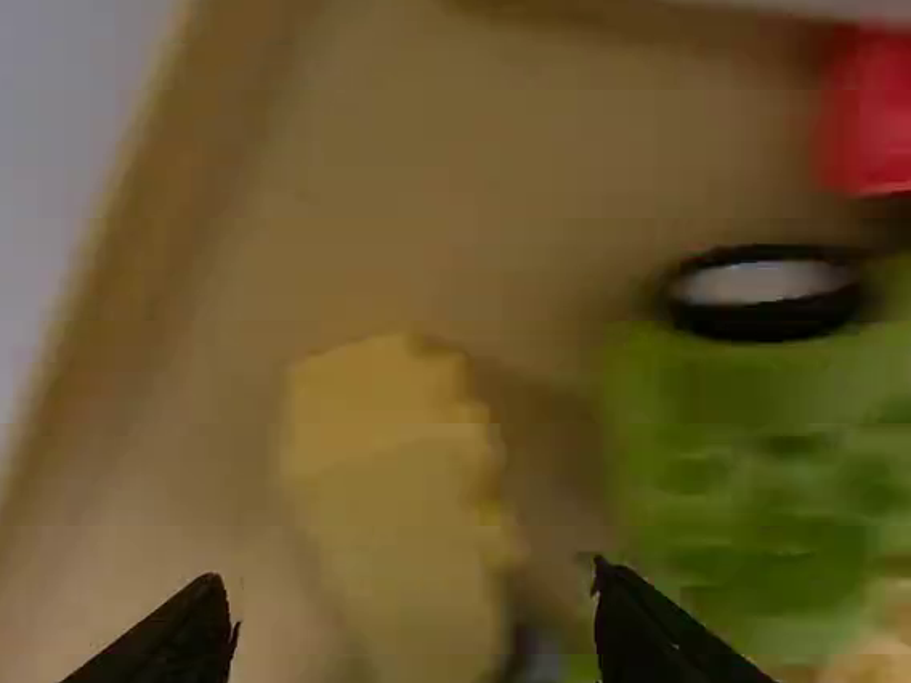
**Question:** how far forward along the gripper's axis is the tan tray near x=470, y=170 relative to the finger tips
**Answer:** 2.4 centimetres

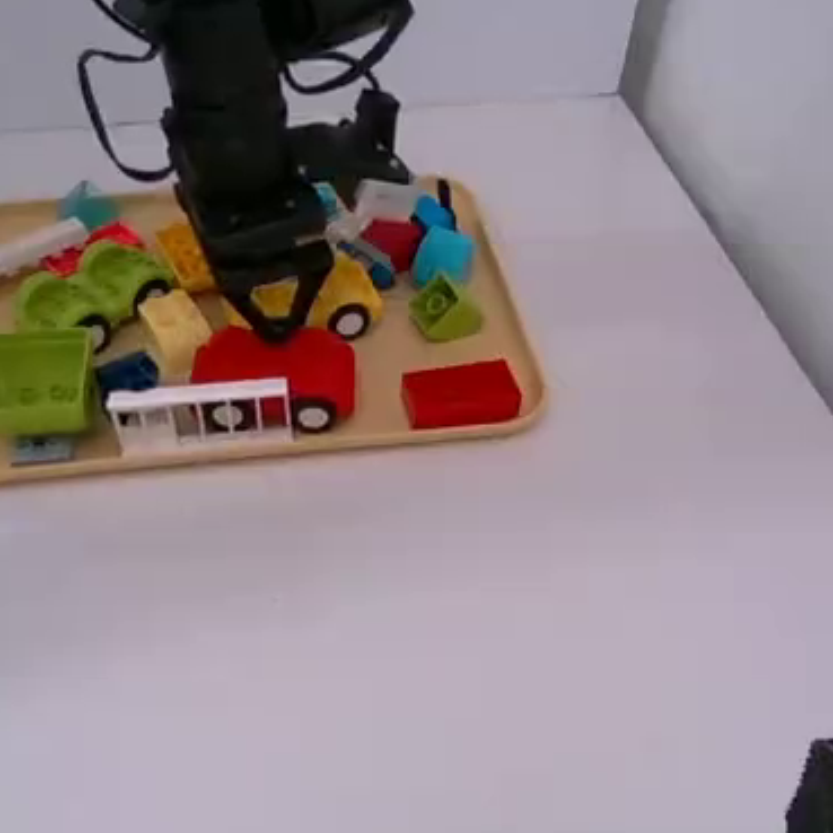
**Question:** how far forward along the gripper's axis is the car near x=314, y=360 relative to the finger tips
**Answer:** 42.3 centimetres

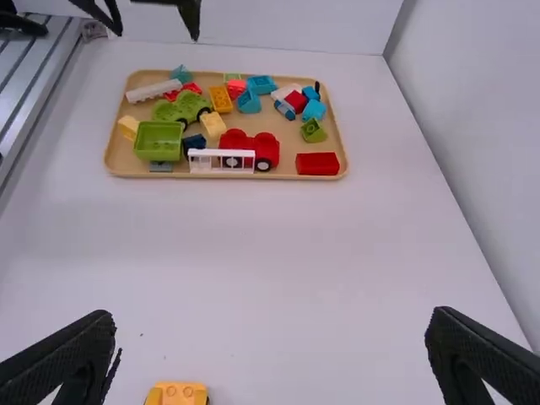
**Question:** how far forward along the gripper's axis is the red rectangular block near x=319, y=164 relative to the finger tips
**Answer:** 42.5 centimetres

